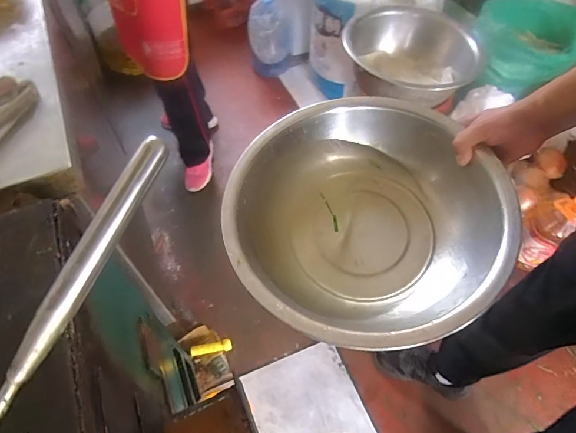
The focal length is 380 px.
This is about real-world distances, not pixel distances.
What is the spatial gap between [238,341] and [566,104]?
110.1 centimetres

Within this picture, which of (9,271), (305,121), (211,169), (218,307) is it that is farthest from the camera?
(211,169)

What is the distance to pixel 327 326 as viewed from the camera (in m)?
0.397

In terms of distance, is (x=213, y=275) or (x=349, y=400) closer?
(x=349, y=400)

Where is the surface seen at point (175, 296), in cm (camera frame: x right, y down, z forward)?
(-38.5, 27.2, 131.1)

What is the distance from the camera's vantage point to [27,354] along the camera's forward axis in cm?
20.8

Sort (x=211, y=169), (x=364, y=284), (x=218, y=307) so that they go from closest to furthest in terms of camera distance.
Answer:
(x=364, y=284) → (x=218, y=307) → (x=211, y=169)

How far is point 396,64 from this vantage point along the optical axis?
4.507 feet

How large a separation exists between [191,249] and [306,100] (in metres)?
1.034

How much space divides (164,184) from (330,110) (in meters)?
1.171

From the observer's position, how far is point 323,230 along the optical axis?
528mm

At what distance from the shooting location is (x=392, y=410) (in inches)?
47.16

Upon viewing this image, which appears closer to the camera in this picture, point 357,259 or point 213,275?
point 357,259

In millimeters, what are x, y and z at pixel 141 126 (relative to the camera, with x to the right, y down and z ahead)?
(-731, -447, 1912)

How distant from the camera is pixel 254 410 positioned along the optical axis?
116.7 centimetres

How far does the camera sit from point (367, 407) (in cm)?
119.6

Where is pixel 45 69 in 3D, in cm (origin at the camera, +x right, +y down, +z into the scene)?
(-39.1, -23.6, 62.0)

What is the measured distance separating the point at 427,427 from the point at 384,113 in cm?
107.9

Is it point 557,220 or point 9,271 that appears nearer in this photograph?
point 9,271

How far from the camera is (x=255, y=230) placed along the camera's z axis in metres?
0.499

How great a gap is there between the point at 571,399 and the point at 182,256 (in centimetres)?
135.3

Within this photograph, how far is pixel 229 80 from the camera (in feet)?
6.491

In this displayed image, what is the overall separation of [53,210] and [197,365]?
0.789 m
